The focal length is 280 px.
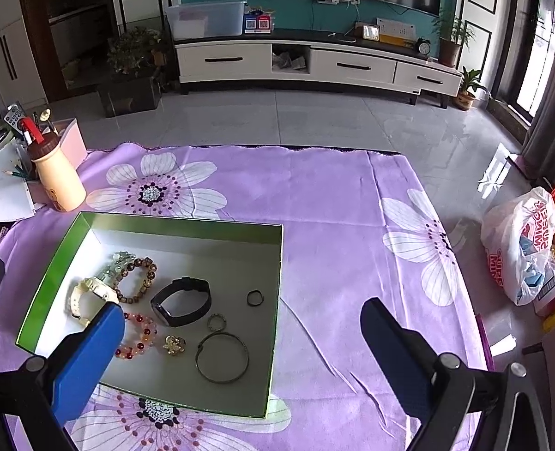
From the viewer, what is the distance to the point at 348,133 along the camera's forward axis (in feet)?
4.78

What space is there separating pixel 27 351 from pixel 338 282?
0.38 meters

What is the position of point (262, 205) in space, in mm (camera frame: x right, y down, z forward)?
(-23, -31, 443)

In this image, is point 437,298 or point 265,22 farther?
point 265,22

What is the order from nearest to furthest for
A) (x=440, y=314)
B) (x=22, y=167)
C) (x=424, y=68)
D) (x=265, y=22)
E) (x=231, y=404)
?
(x=231, y=404) < (x=440, y=314) < (x=22, y=167) < (x=265, y=22) < (x=424, y=68)

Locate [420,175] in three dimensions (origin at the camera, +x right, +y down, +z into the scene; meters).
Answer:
(0.723, -0.246, 1.286)

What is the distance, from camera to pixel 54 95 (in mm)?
1824

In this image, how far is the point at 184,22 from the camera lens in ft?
4.35

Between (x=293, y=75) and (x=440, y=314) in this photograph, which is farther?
(x=293, y=75)

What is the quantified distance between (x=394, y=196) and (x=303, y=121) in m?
1.16

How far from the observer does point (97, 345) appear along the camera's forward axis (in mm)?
79

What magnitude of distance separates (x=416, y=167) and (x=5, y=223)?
5.309ft

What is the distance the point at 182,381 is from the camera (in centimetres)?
25.9

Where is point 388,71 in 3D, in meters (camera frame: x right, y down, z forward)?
(0.773, -1.020, 1.609)

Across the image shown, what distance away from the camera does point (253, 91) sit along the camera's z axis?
1748 millimetres

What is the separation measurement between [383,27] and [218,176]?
194.6cm

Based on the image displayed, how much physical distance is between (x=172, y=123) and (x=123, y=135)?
30.1 centimetres

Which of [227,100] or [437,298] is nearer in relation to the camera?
[437,298]

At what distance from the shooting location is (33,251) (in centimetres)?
34.6

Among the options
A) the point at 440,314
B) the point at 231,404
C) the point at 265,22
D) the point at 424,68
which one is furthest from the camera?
the point at 424,68

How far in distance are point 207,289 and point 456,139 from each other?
193.1cm

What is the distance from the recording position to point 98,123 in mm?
1504

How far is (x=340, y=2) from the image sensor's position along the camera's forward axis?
1.47 m
